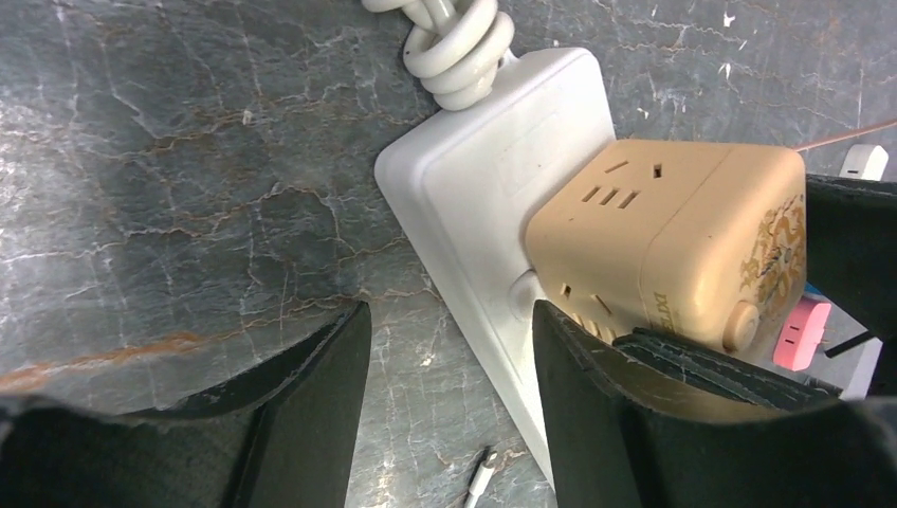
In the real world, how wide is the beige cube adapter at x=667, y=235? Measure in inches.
3.0 inches wide.

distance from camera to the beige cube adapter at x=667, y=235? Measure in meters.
I'd estimate 0.110 meters.

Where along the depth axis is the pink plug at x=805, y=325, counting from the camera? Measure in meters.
Close to 0.390 meters.

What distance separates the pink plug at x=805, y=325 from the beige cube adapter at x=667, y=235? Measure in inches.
Roughly 15.0 inches.

